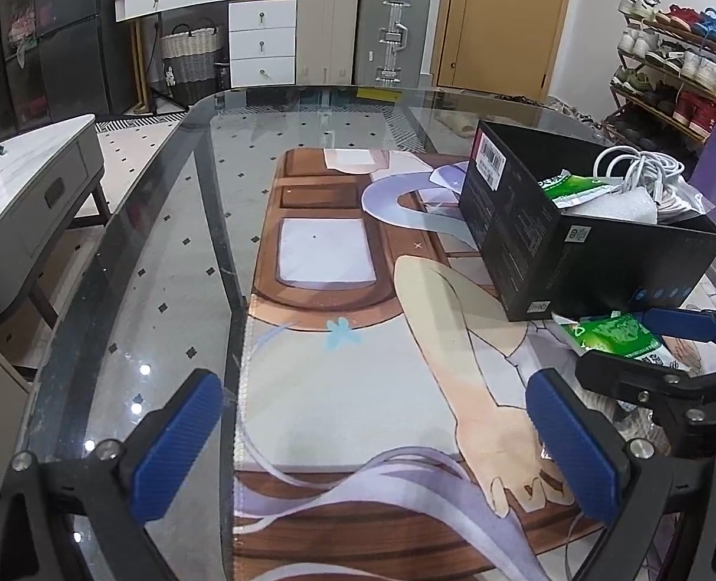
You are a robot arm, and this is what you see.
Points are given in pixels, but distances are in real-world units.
How much distance lies between the point at (527, 72) and the point at (398, 464), point to point? Answer in a sentence.
My estimate is 108.3 inches.

Need depth of the point at (542, 48) from the camera. Answer in a sentence.
Its depth is about 74.0 inches.

Say the depth of the point at (608, 100). Answer in a sentence.
Its depth is about 62.4 inches.

Is distance camera to the point at (641, 104) smaller than 30 inches? Answer yes or no.
no

Which is farther away in this picture, the point at (527, 72) or the point at (317, 355)? Tell me briefly.
the point at (527, 72)

Can you tell if the point at (398, 464) is more than 3 inches away from the camera? Answer yes or no.
yes

Guess how far the point at (502, 469) is from the lens. Tell me briefly.
Depth: 5.3 inches.

